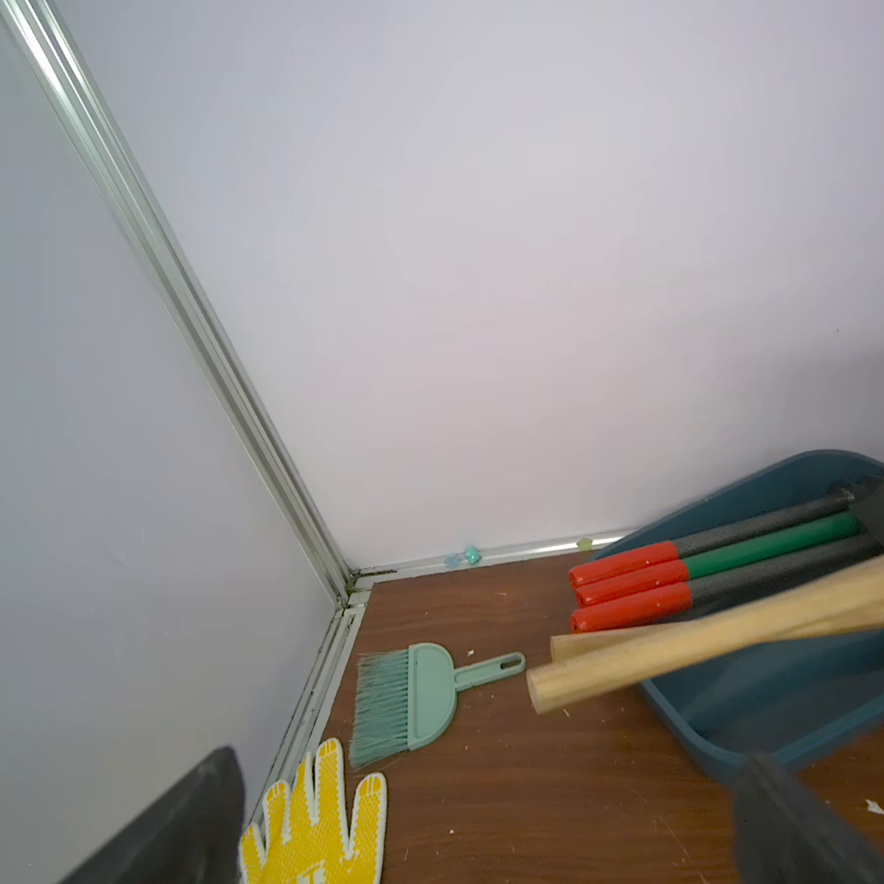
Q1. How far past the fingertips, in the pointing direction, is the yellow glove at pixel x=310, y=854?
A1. Approximately 185 mm.

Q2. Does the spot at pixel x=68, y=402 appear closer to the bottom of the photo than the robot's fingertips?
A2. No.

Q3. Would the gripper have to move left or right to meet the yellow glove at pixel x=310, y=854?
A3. Looks like left.

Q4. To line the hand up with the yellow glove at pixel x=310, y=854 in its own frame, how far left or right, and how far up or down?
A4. It's 147 mm to the left and 376 mm down in the gripper's frame.

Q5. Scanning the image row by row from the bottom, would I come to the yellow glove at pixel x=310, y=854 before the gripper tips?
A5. Yes.

